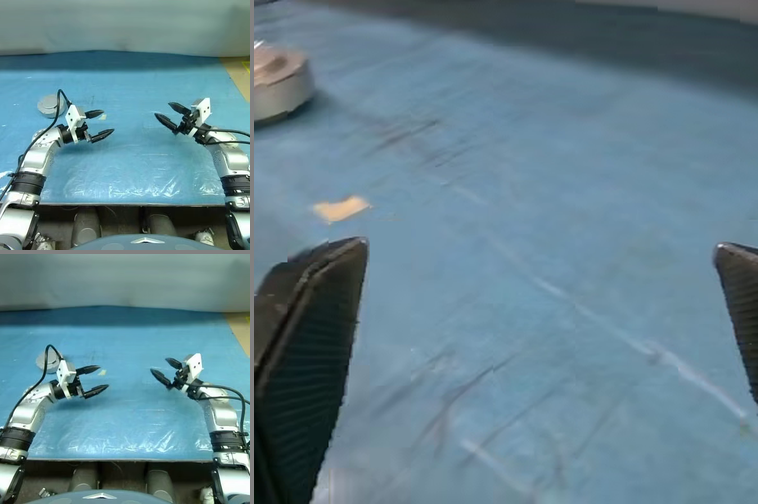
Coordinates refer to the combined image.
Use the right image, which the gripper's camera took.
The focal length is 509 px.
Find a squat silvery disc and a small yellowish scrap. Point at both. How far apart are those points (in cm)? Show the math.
Squat silvery disc: at (257, 86), depth ~ 41.7 cm
Small yellowish scrap: at (343, 207), depth ~ 31.3 cm
Offset in the image plane ~ 14.3 cm
Depth offset = 41.7 - 31.3 = 10.4 cm
Distance = sqrt(offset in the image plane**2 + depth offset**2) = sqrt(14.3**2 + 10.4**2) = 17.7 cm
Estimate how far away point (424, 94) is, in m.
0.468
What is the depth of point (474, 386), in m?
0.198
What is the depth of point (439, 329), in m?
0.225
